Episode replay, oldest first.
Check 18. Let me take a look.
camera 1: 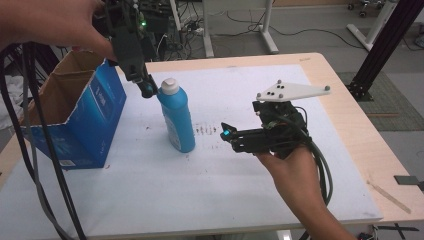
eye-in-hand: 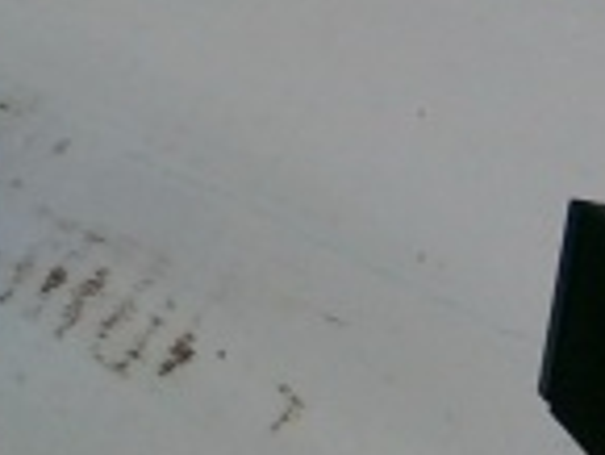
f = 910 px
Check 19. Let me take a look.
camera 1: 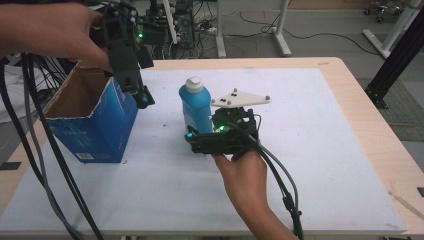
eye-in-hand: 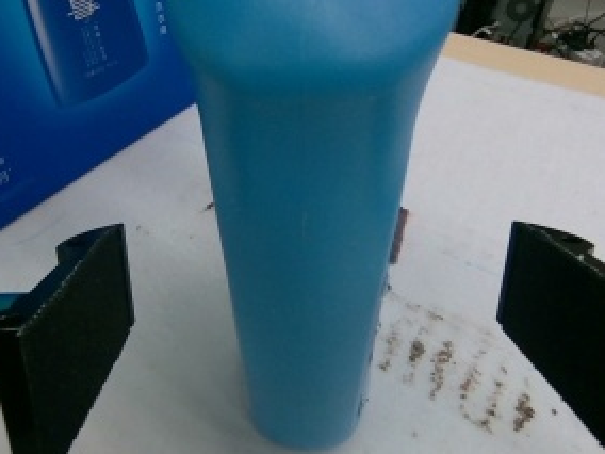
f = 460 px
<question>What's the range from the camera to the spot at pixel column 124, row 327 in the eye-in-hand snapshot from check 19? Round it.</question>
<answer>9 cm</answer>
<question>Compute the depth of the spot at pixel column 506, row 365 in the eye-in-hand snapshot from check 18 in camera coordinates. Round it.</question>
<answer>27 cm</answer>
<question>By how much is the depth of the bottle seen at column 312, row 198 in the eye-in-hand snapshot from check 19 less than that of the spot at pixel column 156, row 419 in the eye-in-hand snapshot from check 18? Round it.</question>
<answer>16 cm</answer>
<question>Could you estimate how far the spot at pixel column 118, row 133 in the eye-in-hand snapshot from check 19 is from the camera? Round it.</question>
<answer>29 cm</answer>
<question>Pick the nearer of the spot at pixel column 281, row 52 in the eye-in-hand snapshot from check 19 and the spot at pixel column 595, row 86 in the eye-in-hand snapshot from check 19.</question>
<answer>the spot at pixel column 281, row 52 in the eye-in-hand snapshot from check 19</answer>
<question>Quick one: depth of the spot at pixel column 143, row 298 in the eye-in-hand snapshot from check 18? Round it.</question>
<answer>27 cm</answer>
